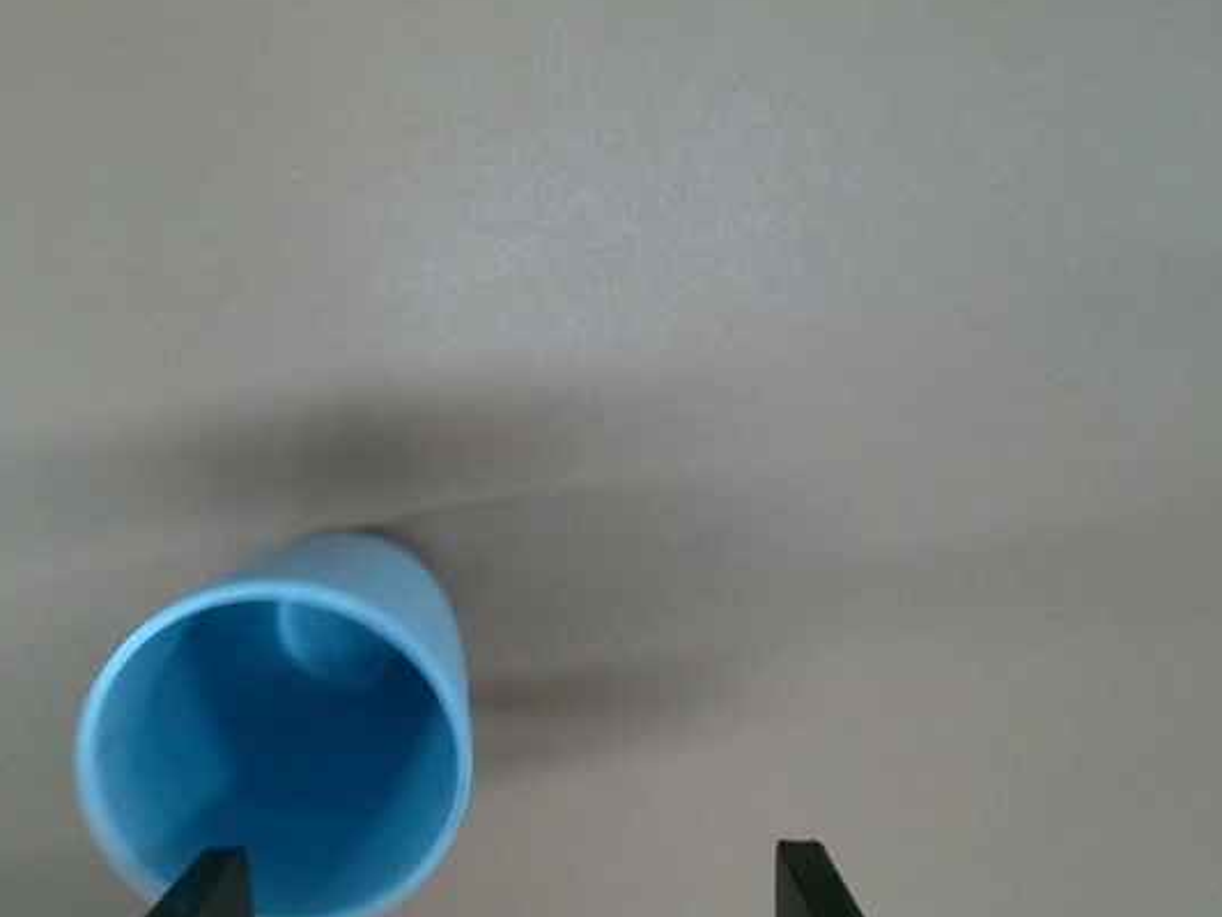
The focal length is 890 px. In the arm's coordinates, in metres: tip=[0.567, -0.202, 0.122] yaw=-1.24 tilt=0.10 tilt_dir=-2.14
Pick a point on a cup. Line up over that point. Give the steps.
Cup: pixel (279, 718)
Spot straight below the gripper: (511, 641)
Gap right in the picture ≈ -0.070 m
Gap up in the picture ≈ -0.013 m
Picture right, in the arm's axes = (cos(yaw), sin(yaw)) = (cos(-1.24), sin(-1.24)) = (0.325, -0.946)
Picture up, in the arm's axes = (-sin(yaw), cos(yaw)) = (0.946, 0.325)
Move = gap right × picture right + gap up × picture up = -0.070 × (0.325, -0.946) + (-0.013) × (0.946, 0.325) = (-0.035, 0.062) m
Target = tip + move = (0.567, -0.202) + (-0.035, 0.062) = (0.532, -0.140) m
Distance to move = √((-0.035)² + 0.062²) = 0.071 m
Lined up to begin with (within 0.02 m)? 0.071 ≥ 0.02, so no
